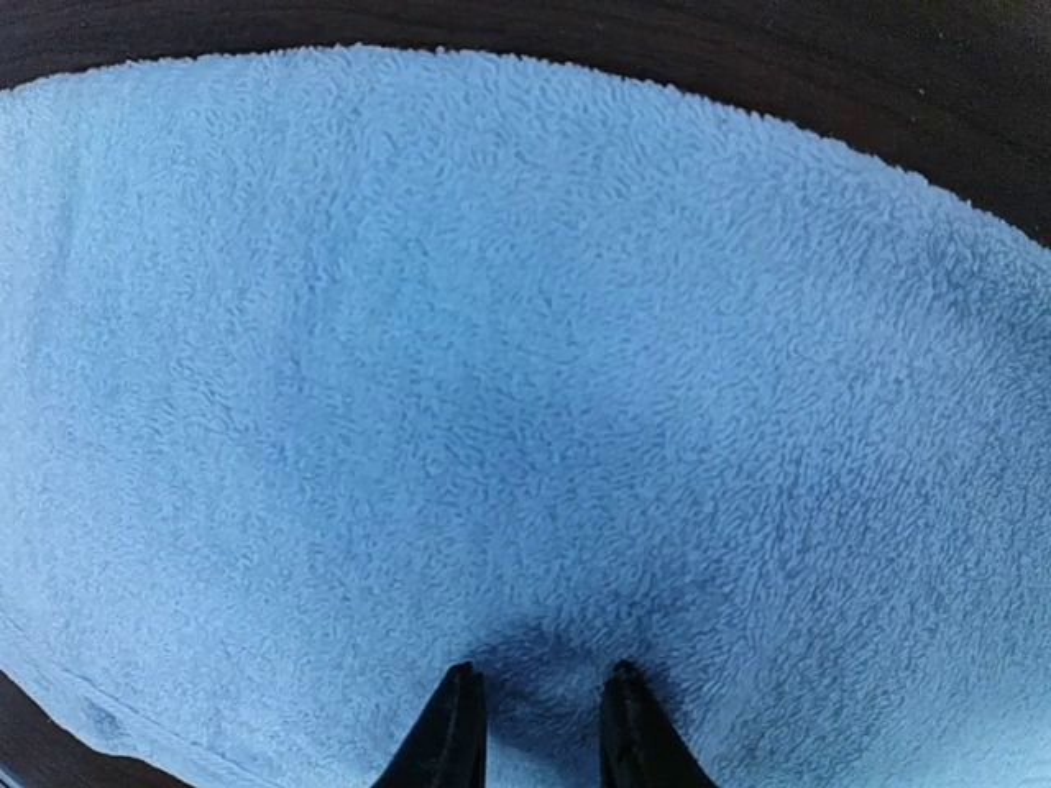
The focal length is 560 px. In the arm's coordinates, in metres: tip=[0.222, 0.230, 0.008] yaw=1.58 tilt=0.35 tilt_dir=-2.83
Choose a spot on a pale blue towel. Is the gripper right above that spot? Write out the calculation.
Pale blue towel: at (414, 365)
Where the gripper would land: (542, 688)
Offset right in the picture ≈ -0.017 m
Offset up in the picture ≈ 0.059 m
Picture right, in the arm's axes = (cos(yaw), sin(yaw)) = (cos(1.58), sin(1.58)) = (-0.009, 1.000)
Picture up, in the arm's axes = (-sin(yaw), cos(yaw)) = (-1.000, -0.009)
Move = offset right * picture right + offset up * picture up = -0.017 * (-0.009, 1.000) + 0.059 * (-1.000, -0.009) = (-0.059, -0.018) m
Target = tip + move = (0.222, 0.230) + (-0.059, -0.018) = (0.163, 0.212) m
Distance to move = sqrt((-0.059)^2 + (-0.018)^2) = 0.062 m
Lined up (within 0.02 m)? 0.062 >= 0.02, so no
